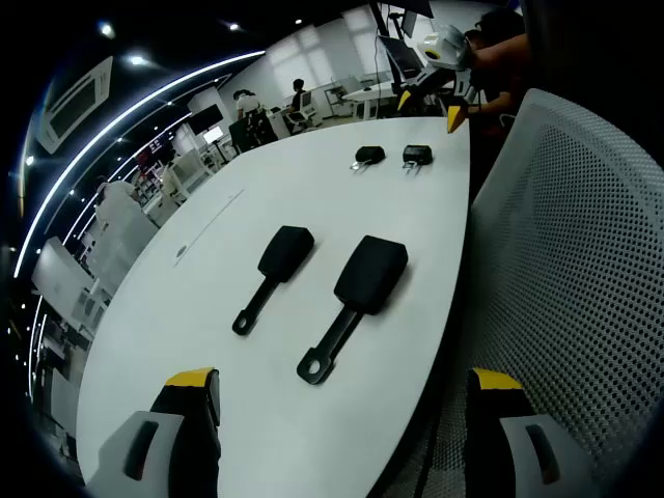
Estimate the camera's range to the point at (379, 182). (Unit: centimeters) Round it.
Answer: About 32 cm
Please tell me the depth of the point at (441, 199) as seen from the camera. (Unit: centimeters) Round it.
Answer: About 26 cm
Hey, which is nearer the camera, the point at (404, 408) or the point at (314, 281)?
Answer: The point at (404, 408)
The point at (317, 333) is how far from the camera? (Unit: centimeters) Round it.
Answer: About 20 cm
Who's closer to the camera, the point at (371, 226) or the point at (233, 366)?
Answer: The point at (233, 366)
